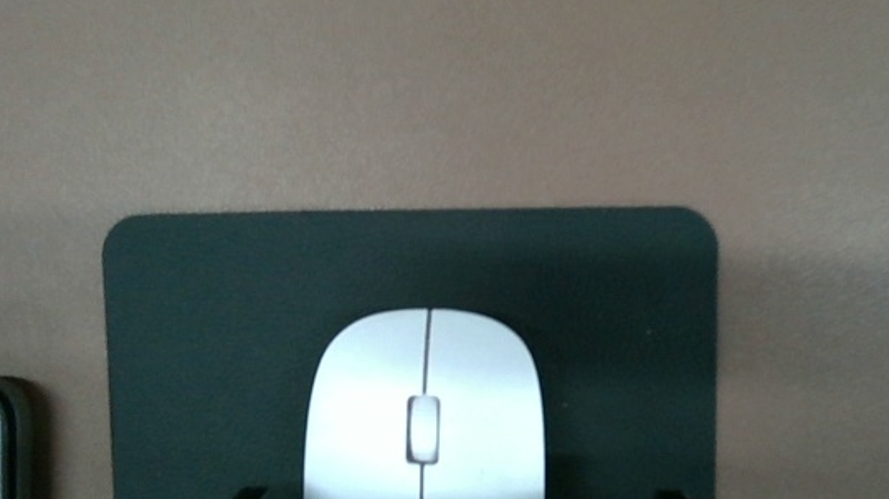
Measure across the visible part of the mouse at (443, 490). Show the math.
Actual span ≈ 5.7 cm
Edge pixels: (304, 490), (544, 490)
Span in the image = 544 - 304 = 240 px
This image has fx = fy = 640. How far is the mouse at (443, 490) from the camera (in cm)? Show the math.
Distance = focal length × actual span / span in the image = 640 × 5.7 / 240 = 15.2 cm
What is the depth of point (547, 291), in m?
0.169
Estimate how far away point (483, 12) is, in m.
0.167
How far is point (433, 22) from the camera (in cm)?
16.7
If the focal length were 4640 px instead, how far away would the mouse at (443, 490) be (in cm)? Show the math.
Distance = focal length × actual span / span in the image = 4640 × 5.7 / 240 = 110.2 cm
